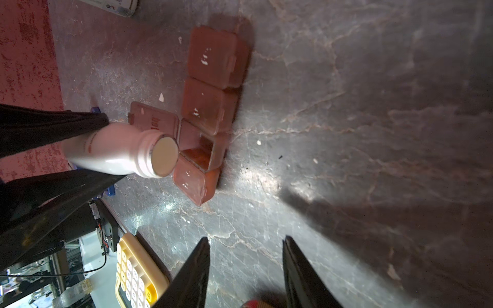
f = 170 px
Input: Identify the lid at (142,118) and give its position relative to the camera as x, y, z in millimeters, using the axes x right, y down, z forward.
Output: (-77, -23, 133)
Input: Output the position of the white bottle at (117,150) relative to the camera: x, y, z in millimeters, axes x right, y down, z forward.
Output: (-77, 0, 105)
